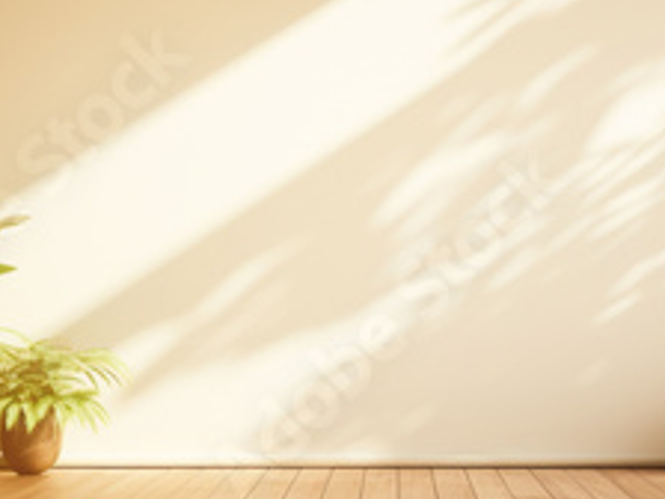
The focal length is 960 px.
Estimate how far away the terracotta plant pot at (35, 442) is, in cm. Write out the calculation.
Edge pixels: (0, 445), (62, 445)
Actual span ≈ 21.8 cm
Span in the image = 62 - 0 = 62 px
Distance from the camera = focal length · actual span / span in the image = 960 · 21.8 / 62 = 337.5 cm
